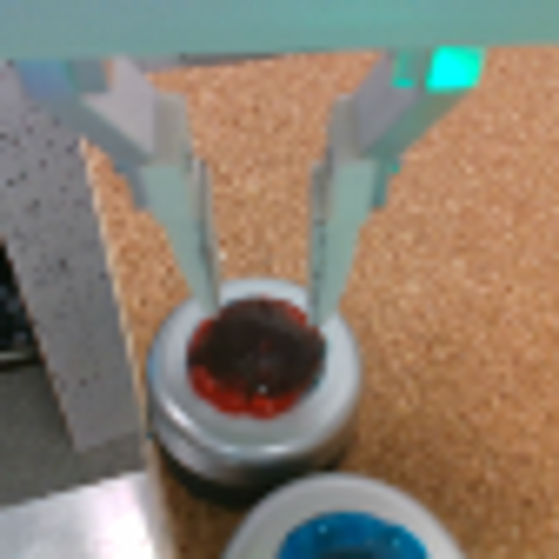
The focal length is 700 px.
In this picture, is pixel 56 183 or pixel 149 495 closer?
pixel 149 495

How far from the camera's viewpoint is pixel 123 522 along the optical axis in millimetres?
645

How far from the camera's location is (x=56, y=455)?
1.621 meters

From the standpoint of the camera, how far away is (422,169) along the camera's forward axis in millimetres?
330

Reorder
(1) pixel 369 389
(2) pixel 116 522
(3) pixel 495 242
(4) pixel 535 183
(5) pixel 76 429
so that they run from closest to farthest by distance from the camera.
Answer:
(1) pixel 369 389
(3) pixel 495 242
(4) pixel 535 183
(2) pixel 116 522
(5) pixel 76 429

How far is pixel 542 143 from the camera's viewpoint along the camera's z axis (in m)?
0.347

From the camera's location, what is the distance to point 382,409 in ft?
0.808

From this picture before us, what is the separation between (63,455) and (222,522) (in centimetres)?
152.5

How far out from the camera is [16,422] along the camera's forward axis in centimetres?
167.7

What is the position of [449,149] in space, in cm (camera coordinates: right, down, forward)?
(7.9, -6.4, 34.1)

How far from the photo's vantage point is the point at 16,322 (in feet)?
5.920

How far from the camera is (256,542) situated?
17.6 cm

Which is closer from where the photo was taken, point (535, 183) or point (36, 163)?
point (535, 183)

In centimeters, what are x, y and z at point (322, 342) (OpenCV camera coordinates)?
(1.1, 1.9, 21.4)

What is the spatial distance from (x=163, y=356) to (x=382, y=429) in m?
0.081

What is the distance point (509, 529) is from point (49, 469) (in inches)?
60.88

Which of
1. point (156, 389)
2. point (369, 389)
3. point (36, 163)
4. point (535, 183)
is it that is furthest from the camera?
point (36, 163)

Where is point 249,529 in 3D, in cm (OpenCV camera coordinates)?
(-0.9, 6.3, 17.8)

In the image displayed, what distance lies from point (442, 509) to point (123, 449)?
1518mm

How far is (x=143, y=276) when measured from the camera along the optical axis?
28.1cm

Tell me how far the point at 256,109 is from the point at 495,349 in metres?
0.171

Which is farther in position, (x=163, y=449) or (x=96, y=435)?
(x=96, y=435)

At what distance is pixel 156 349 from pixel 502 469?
12.0cm
